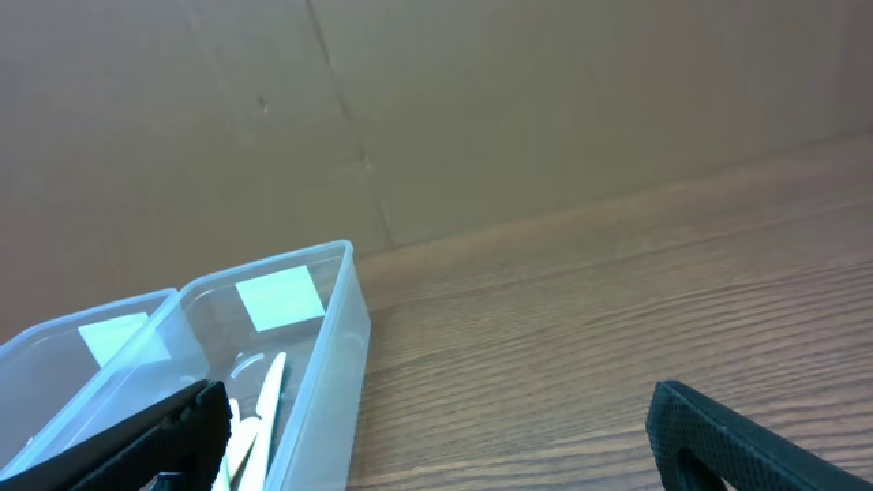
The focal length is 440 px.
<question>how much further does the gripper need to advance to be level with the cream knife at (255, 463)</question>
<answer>approx. 6.7 inches</answer>
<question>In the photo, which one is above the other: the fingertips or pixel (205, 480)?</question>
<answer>the fingertips</answer>
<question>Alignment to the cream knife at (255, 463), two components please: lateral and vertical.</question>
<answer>left by 5.5 inches, down by 9.0 inches</answer>
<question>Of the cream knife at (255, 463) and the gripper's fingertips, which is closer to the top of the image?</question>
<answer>the gripper's fingertips</answer>
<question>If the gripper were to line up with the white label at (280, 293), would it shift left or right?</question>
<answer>left</answer>
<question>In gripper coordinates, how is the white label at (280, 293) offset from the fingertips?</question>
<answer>left by 6.5 inches, down by 6.8 inches, forward by 13.2 inches</answer>
